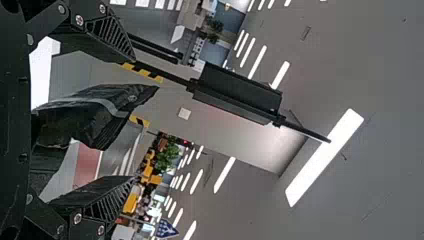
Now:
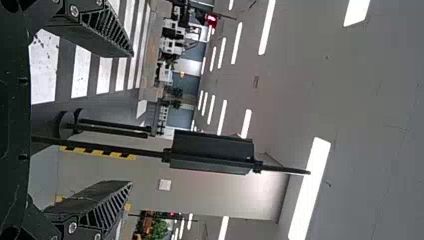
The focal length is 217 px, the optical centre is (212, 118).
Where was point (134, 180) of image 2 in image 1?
[157, 100]
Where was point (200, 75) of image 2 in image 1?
[246, 12]
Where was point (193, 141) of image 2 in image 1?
[221, 78]
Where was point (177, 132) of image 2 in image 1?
[207, 65]
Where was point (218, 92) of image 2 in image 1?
[260, 36]
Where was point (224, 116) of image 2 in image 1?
[259, 63]
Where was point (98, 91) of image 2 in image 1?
[137, 3]
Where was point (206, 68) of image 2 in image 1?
[255, 5]
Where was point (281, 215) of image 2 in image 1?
[285, 171]
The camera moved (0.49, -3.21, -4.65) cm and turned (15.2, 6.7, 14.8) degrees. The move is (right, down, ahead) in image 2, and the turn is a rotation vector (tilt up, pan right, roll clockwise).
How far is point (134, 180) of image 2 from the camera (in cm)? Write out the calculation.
In image 1: (157, 100)
Lens distortion: small
With the camera's turn undone = (157, 100) rotated by (-15.2, -6.7, -14.8) degrees = (132, 177)
Shift in y = 177 - 180 = -3 px, too small to triangulate
Depth: about 236.8 cm
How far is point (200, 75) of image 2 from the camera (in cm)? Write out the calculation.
In image 1: (246, 12)
Lens distortion: small
With the camera's turn undone = (246, 12) rotated by (-15.2, -6.7, -14.8) degrees = (200, 75)
Shift in x = 200 - 200 = 0 px, too small to triangulate
Depth: about 1054.5 cm
